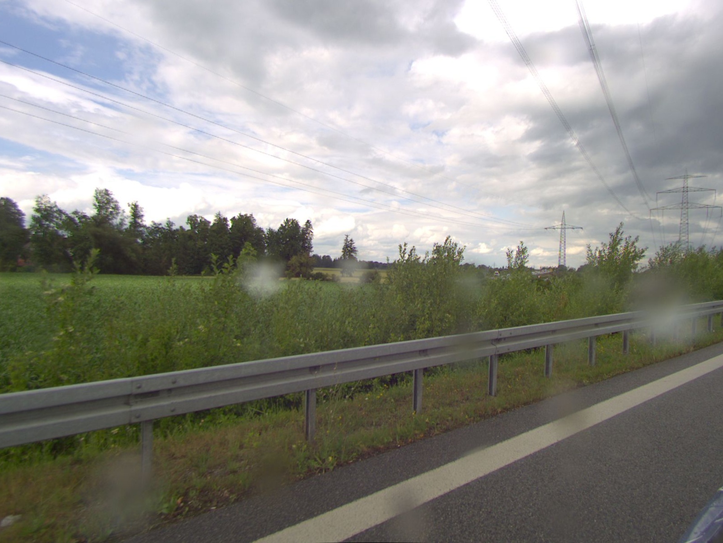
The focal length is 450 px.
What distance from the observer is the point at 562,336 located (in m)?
6.33

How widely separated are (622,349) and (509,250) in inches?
250

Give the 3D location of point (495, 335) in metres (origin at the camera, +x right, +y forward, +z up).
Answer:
(2.60, 8.61, -1.18)

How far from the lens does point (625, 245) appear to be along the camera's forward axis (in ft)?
58.7

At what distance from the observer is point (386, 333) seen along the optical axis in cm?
752

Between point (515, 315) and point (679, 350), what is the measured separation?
9.64 ft

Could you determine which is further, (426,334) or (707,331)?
(707,331)

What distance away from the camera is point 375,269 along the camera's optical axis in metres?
12.8

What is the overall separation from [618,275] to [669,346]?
916cm

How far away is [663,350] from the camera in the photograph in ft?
25.2

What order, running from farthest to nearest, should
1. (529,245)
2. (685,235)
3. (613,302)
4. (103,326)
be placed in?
(685,235) > (529,245) > (613,302) > (103,326)

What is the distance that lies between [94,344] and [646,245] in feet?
64.1

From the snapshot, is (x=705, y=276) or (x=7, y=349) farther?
(x=7, y=349)

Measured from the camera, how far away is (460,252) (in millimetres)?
11961

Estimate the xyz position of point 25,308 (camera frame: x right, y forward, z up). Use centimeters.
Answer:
(-2761, 3773, -295)

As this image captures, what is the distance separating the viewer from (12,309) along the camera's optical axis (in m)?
36.5

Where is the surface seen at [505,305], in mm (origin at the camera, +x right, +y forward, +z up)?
(3066, 9432, -694)

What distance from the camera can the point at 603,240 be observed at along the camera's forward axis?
62.8 feet

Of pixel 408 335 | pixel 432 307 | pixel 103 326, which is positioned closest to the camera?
pixel 103 326

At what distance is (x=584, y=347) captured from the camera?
8448 millimetres

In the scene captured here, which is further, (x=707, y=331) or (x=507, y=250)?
(x=507, y=250)

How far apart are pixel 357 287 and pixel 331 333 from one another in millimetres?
3122

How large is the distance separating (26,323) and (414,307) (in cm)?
2998
